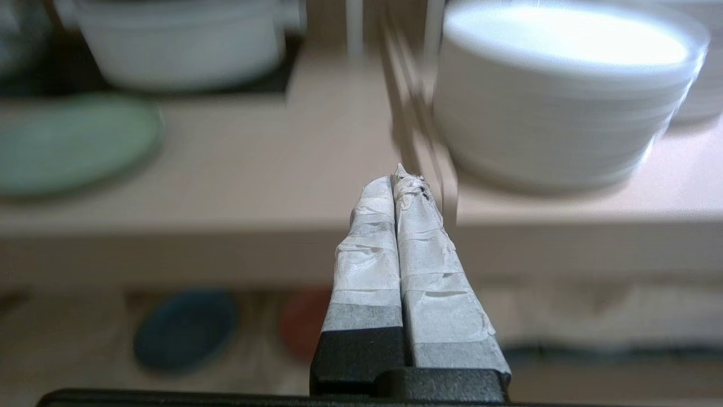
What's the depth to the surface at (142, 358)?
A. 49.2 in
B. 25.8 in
B

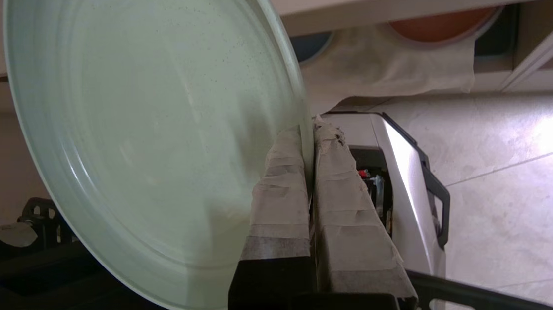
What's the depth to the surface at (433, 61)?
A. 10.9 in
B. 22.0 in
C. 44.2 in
B

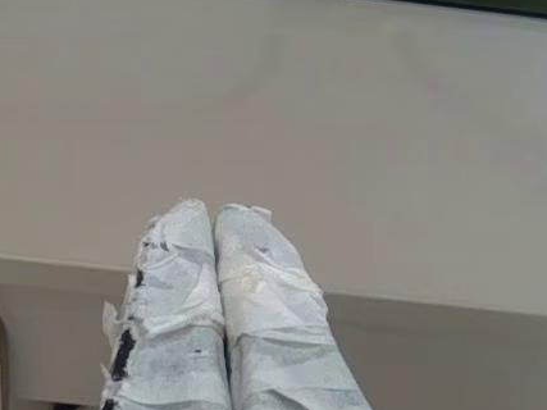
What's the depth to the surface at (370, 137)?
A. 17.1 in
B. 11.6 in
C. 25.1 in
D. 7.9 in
A

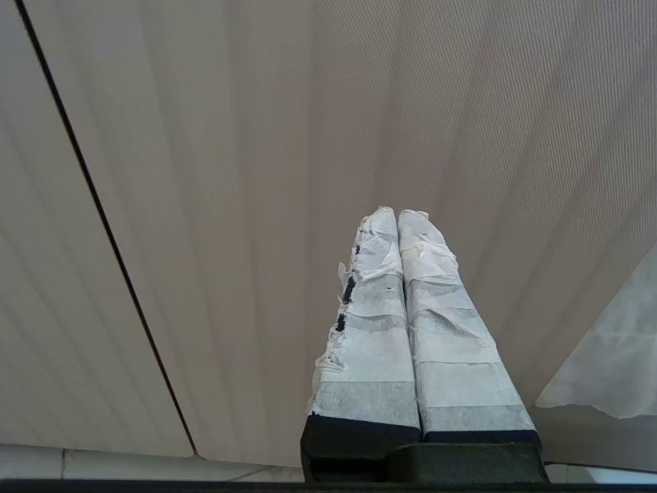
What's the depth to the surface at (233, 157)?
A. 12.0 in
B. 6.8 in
A

